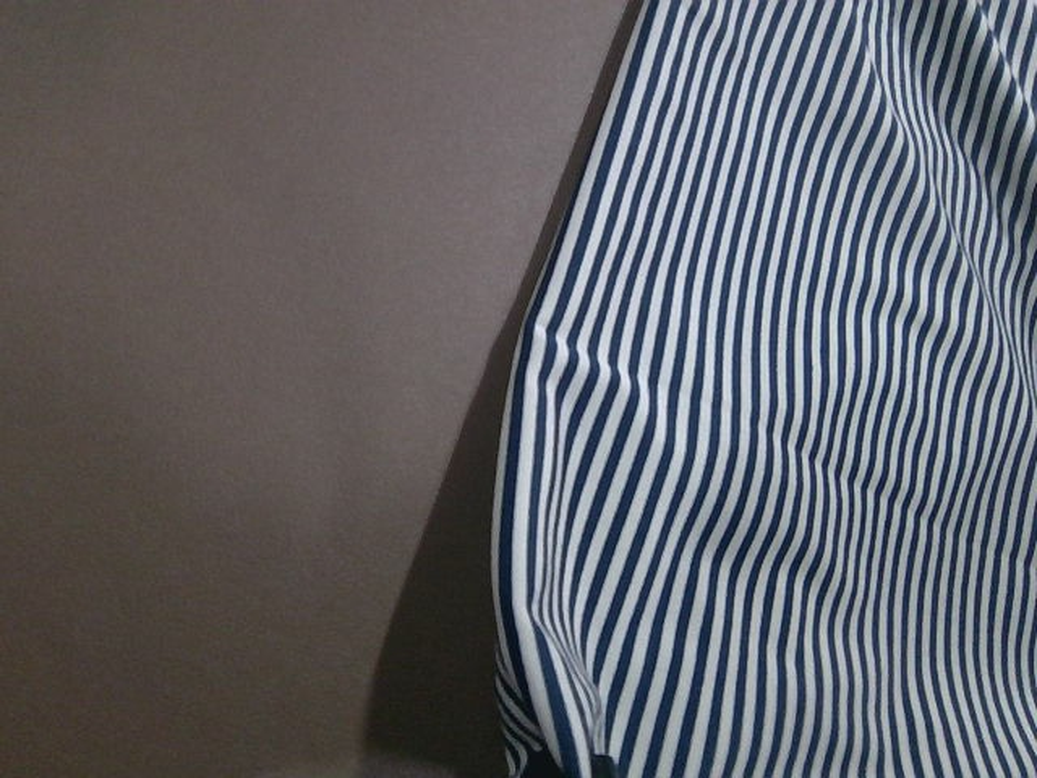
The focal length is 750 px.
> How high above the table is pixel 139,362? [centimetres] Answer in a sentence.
Its height is 0.0 cm.
